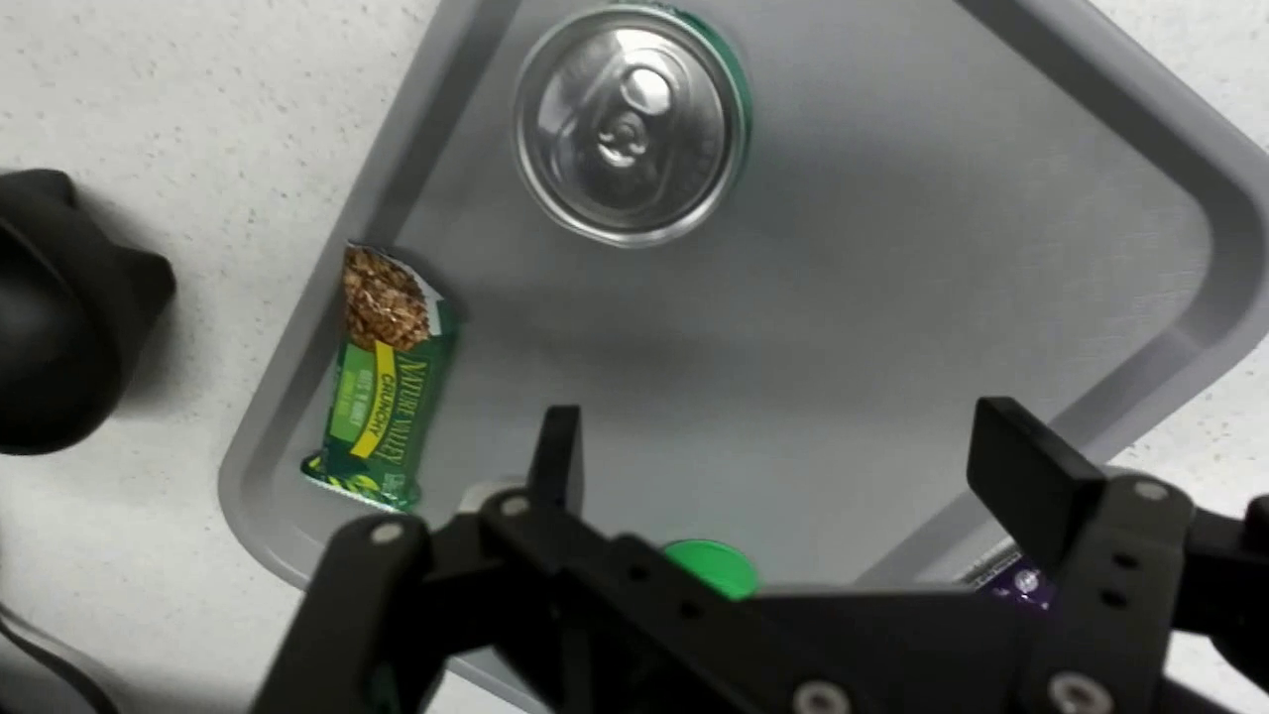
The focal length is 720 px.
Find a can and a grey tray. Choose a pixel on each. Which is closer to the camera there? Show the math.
Can: at (632, 122), depth ~ 16.3 cm
Grey tray: at (984, 234), depth ~ 26.9 cm
Comparison: 16.3 < 26.9
Closer: can
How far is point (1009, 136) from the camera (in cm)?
25.2
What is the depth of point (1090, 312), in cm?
27.8
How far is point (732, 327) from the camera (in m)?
0.299
